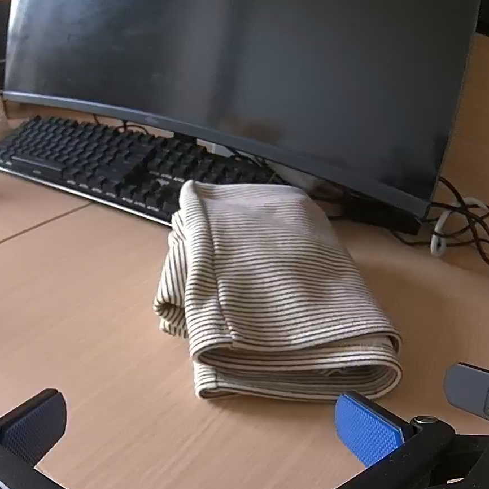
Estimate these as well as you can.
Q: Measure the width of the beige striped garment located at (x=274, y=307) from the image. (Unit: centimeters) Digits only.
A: 16.4
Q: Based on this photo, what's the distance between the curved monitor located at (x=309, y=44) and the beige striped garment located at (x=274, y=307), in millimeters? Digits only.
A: 269
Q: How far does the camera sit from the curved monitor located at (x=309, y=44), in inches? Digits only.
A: 14.2
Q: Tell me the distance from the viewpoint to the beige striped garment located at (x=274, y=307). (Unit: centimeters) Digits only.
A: 29.7
